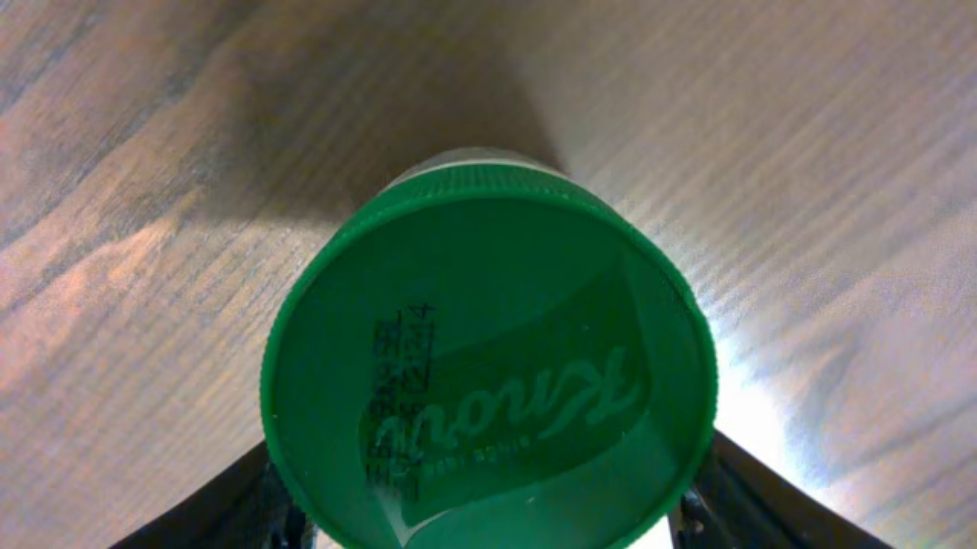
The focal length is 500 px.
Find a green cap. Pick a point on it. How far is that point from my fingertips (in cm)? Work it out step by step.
Where the fingertips would meet: pixel (482, 454), depth ≈ 9.5 cm
Green cap: pixel (490, 366), depth ≈ 7.6 cm
Ahead = object depth − fingertip depth = 7.6 − 9.5 = -1.9 cm
Right of the fingertips ≈ 0.1 cm
Down from the fingertips ≈ -2.0 cm
Straight-line distance = √(ahead² + right² + down²) = √((-1.9)² + 0.1² + (-2.0)²) = 2.8 cm
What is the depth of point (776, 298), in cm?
15.8
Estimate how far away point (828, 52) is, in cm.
13.8
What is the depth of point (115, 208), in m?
0.143
